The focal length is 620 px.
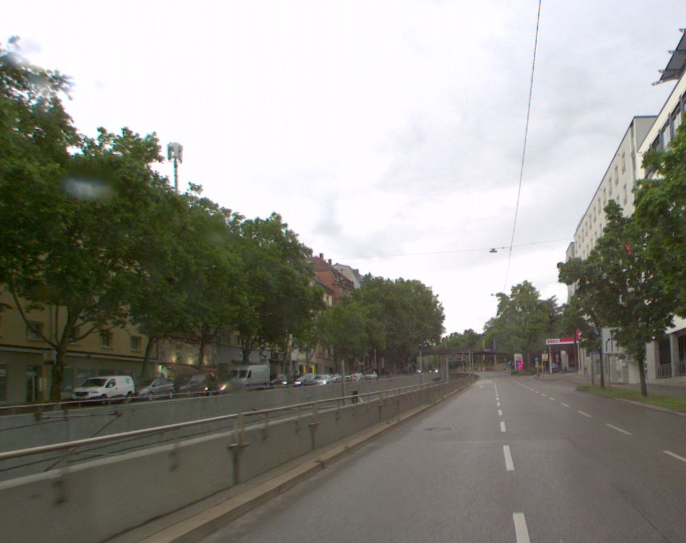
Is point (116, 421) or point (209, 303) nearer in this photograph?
point (116, 421)

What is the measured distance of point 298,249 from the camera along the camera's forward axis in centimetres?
7236

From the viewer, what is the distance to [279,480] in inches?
331

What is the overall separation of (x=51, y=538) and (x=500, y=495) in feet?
14.8

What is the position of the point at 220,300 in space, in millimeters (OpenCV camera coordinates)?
(-10858, 3086, 64750)

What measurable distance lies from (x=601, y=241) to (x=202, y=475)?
966 inches

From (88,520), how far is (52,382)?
144 ft

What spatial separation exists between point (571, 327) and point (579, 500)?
35.2 metres

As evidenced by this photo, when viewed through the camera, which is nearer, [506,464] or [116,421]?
[506,464]

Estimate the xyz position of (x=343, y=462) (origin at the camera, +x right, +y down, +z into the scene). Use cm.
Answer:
(4, 324, 1072)

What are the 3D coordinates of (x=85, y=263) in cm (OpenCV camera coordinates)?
(-1418, -9, 4186)

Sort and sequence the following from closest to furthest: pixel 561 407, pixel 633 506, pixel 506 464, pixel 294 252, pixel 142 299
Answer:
pixel 633 506
pixel 506 464
pixel 561 407
pixel 142 299
pixel 294 252

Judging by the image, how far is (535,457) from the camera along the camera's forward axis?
1014 centimetres

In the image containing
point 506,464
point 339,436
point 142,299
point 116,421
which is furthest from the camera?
point 142,299

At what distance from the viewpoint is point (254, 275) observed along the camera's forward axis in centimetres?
6459

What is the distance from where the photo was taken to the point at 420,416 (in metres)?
22.0

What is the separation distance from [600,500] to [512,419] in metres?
12.7

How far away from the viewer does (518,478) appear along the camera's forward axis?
8318 mm

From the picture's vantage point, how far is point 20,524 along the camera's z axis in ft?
16.1

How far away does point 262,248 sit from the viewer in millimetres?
67134

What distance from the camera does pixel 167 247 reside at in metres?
47.2

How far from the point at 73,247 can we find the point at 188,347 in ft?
106
